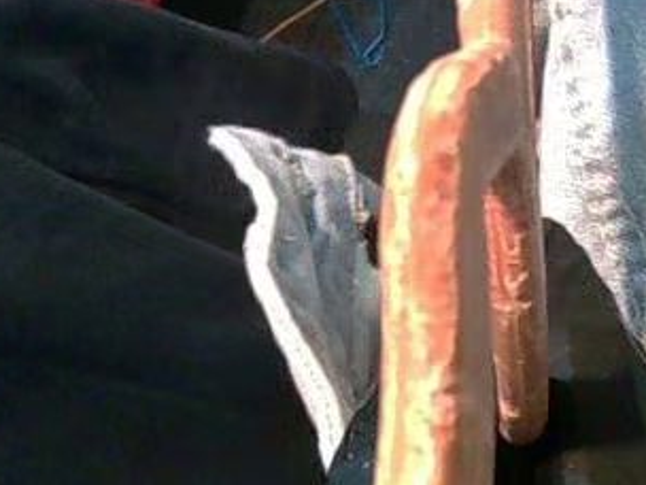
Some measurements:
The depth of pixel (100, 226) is 11 inches.
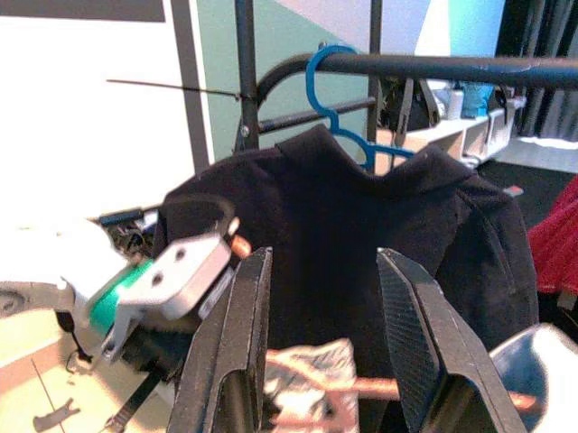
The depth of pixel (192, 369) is 3 inches.
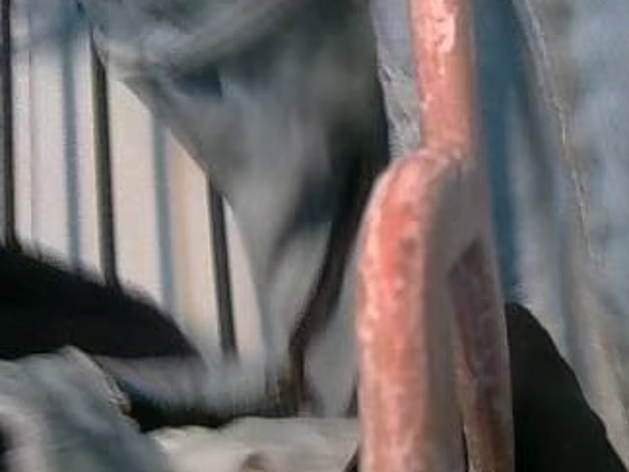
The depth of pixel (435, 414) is 2 inches.
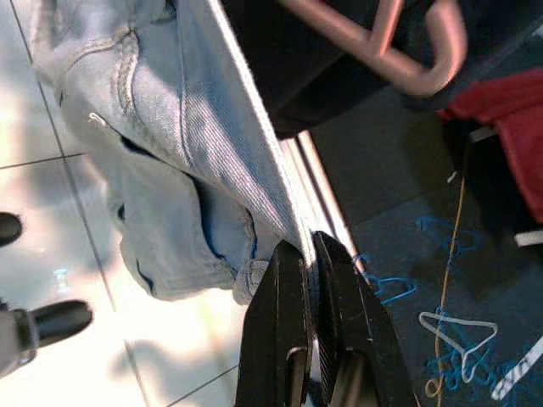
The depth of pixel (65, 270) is 26 inches.
